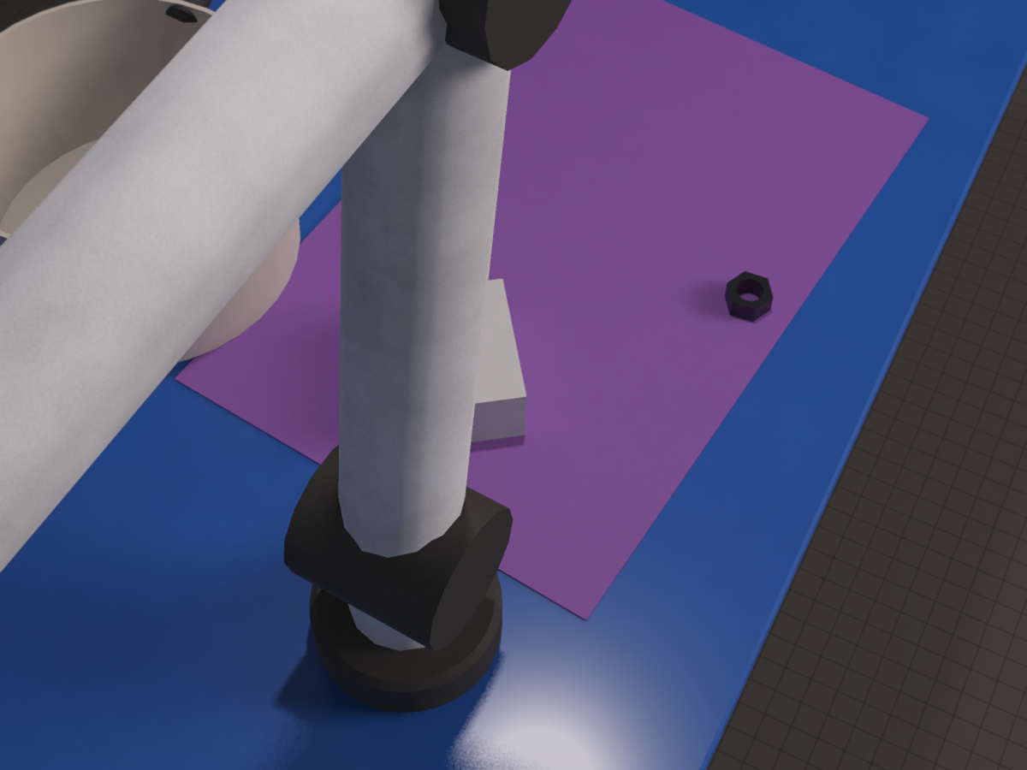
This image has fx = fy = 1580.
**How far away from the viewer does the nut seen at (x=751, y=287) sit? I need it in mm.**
From the viewpoint of this photo, the nut seen at (x=751, y=287) is 976 mm away.

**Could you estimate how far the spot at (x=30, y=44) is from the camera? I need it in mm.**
The distance from the camera to the spot at (x=30, y=44) is 958 mm.

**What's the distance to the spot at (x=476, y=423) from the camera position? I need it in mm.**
The camera depth at the spot at (x=476, y=423) is 903 mm.

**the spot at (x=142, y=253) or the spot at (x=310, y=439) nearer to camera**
Between the spot at (x=310, y=439) and the spot at (x=142, y=253), the nearer to the camera turns out to be the spot at (x=142, y=253).

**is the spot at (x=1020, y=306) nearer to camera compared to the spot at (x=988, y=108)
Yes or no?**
No

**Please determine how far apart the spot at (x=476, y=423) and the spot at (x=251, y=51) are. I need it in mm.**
The spot at (x=251, y=51) lies at a distance from the spot at (x=476, y=423) of about 464 mm.

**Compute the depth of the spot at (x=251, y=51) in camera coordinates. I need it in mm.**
In camera coordinates, the spot at (x=251, y=51) has a depth of 458 mm.

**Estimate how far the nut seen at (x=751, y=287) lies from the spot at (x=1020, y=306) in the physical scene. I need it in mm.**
The estimated distance from the nut seen at (x=751, y=287) to the spot at (x=1020, y=306) is 1302 mm.

